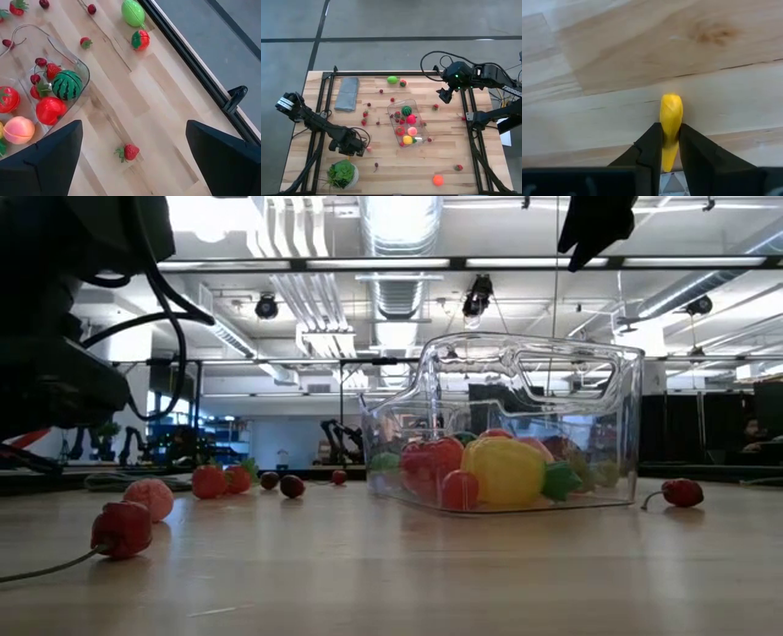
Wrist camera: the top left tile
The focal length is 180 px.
Q: How far away from the viewer does the strawberry located at (130, 151) sit? (in m) Digits only.
A: 0.354
Q: Could you tell me how far apart the strawberry located at (130, 151) and point (243, 89) really are? (in m) Digits only.
A: 0.288
Q: how far away is point (2, 145) from the camera in this shot
(in m) Digits only.
A: 0.330
Q: Okay, how far behind point (121, 88) does point (239, 31) sit? (in m) Digits only.
A: 1.147
